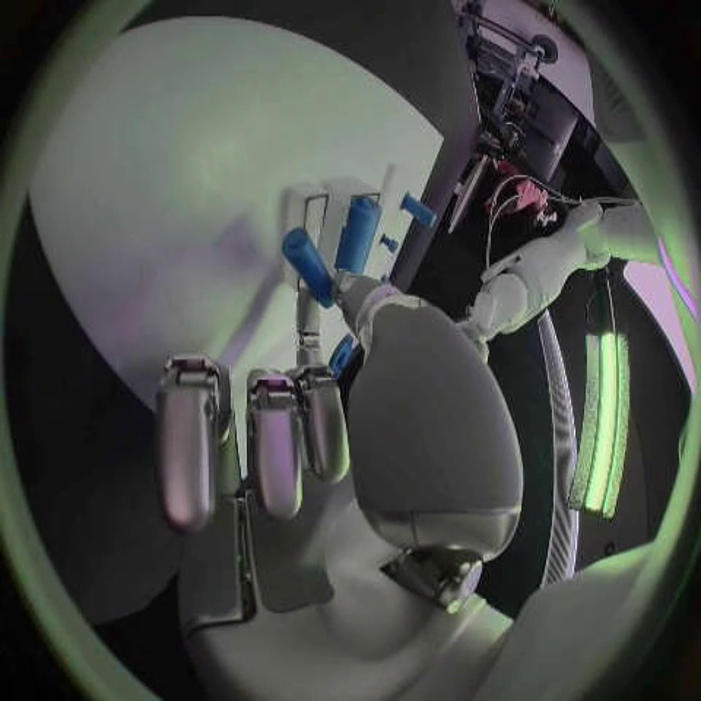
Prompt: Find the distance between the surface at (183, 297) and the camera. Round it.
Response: 7 centimeters

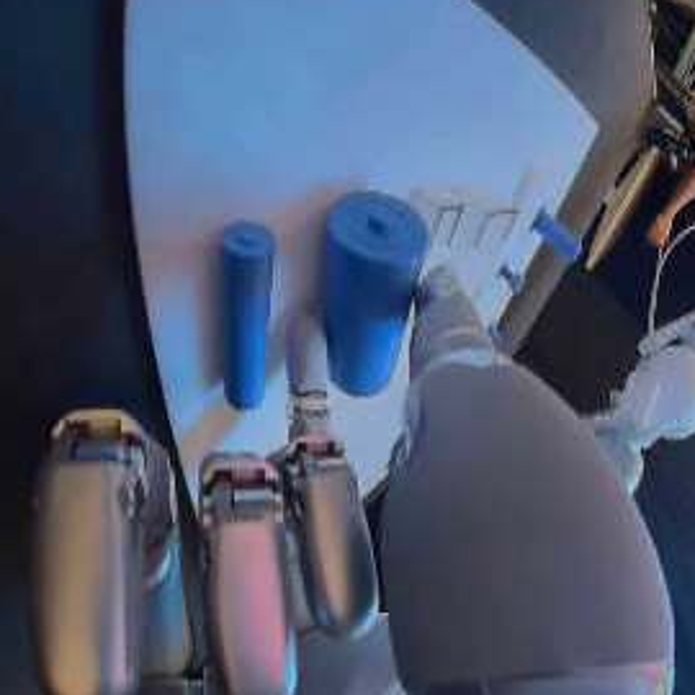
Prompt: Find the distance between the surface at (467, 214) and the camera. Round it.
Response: 15 centimeters

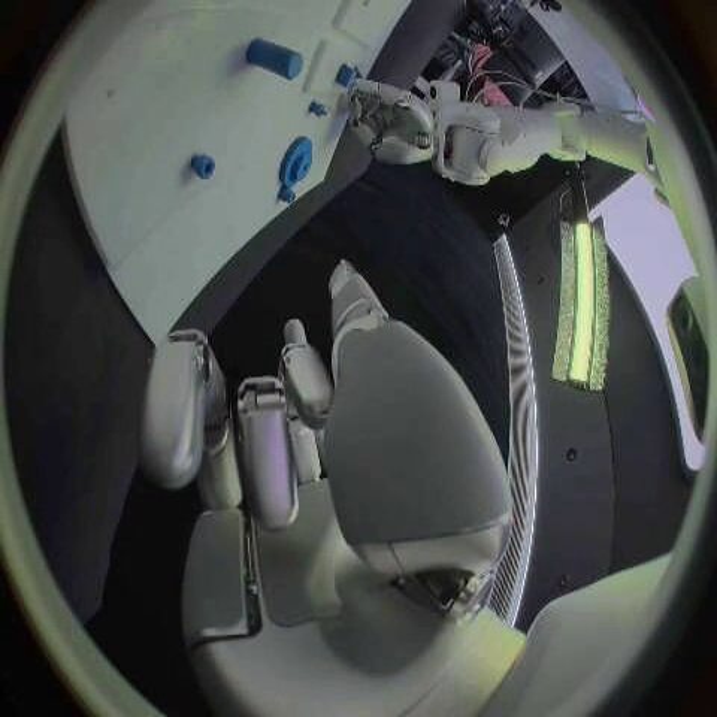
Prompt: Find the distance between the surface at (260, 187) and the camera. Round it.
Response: 20 centimeters

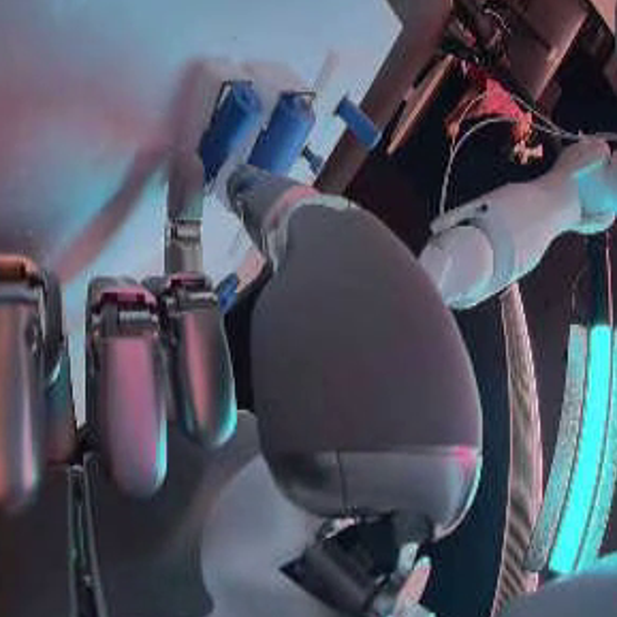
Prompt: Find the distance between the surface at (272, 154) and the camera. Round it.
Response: 13 centimeters

